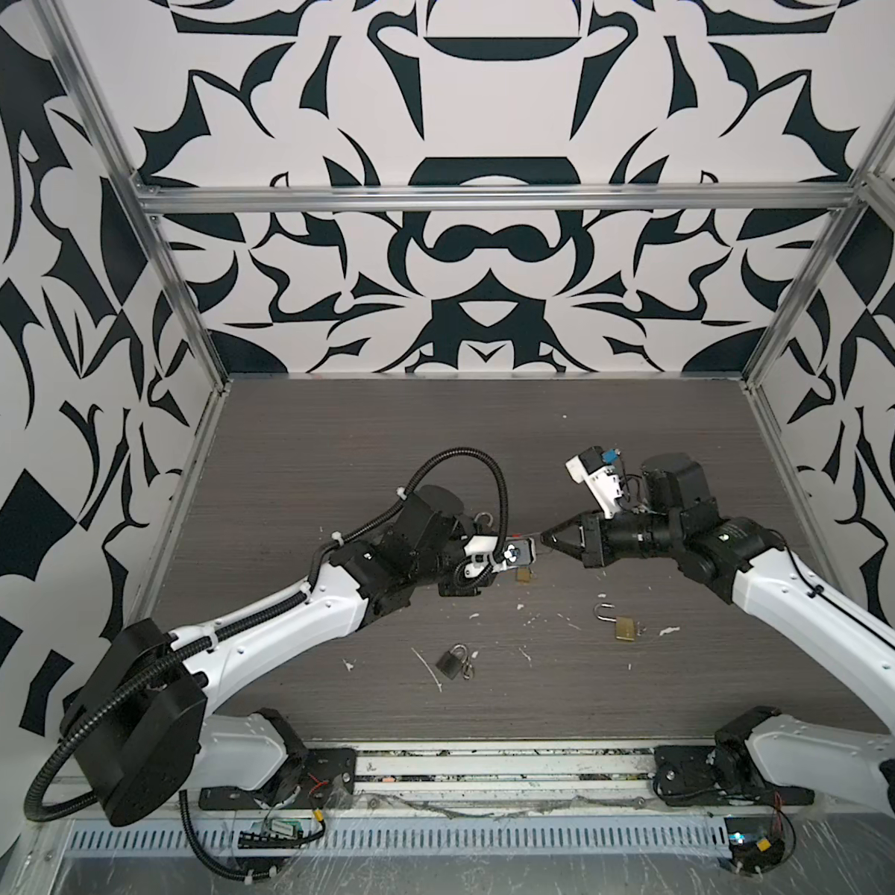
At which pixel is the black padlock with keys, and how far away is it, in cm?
(456, 663), 85.0 cm
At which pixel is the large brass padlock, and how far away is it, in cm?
(625, 627), 88.2 cm
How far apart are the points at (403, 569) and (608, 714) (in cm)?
41.7
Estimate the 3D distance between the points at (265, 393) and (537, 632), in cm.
77.0
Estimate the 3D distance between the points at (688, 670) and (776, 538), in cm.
36.9
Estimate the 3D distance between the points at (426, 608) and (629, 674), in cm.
32.7
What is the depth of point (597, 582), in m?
0.949
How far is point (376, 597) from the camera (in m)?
0.578
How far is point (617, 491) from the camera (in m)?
0.719
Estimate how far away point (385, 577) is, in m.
0.594
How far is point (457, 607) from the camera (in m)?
0.911
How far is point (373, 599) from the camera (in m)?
0.577
